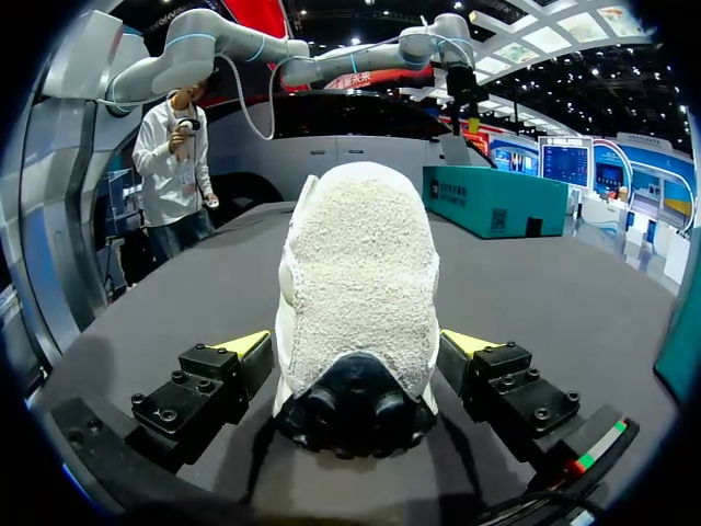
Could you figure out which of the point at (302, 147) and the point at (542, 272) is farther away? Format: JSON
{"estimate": "point at (302, 147)"}

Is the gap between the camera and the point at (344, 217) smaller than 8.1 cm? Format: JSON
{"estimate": true}

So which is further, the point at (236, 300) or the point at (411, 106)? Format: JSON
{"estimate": "point at (411, 106)"}

